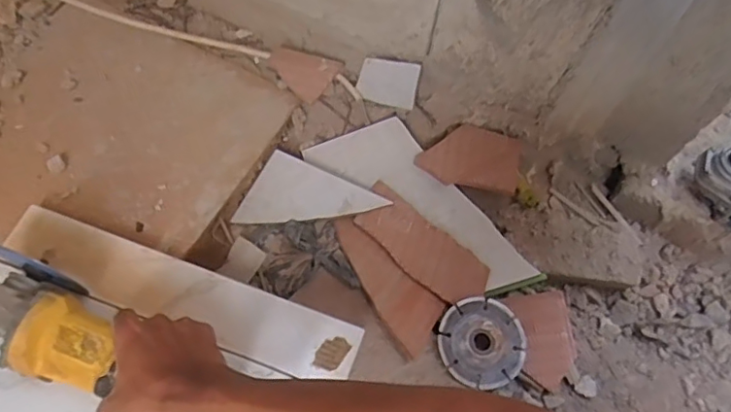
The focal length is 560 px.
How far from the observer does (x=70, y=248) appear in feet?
2.01

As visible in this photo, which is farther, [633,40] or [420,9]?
[420,9]

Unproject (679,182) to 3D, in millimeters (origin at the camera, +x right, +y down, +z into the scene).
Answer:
(375, -28, 678)

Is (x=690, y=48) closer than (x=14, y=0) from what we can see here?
Yes

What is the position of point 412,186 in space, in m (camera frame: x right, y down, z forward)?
(0.059, -0.025, 0.716)

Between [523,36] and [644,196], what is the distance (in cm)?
24.2

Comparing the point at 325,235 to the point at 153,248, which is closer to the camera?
the point at 153,248

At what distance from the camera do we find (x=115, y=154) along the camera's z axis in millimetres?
705

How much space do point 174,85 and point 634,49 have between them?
56.6 centimetres

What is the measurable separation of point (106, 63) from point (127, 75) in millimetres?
37

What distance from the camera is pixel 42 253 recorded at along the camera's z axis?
0.60 meters

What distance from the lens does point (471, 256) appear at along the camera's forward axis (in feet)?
2.17

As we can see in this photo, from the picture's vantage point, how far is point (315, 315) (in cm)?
59.6

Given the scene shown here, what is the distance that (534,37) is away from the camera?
614mm

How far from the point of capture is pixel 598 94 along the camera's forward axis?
0.64 meters

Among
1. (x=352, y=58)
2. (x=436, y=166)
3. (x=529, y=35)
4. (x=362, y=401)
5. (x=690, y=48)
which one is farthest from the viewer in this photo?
(x=352, y=58)

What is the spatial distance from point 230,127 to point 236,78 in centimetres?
8.6

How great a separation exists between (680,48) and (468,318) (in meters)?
0.35

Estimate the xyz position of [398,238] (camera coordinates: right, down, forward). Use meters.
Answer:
(0.040, 0.039, 0.684)

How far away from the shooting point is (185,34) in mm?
809

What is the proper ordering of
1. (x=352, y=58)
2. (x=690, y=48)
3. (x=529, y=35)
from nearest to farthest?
(x=690, y=48), (x=529, y=35), (x=352, y=58)

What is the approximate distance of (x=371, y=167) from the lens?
0.73 m

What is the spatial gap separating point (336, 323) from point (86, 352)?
0.780 ft
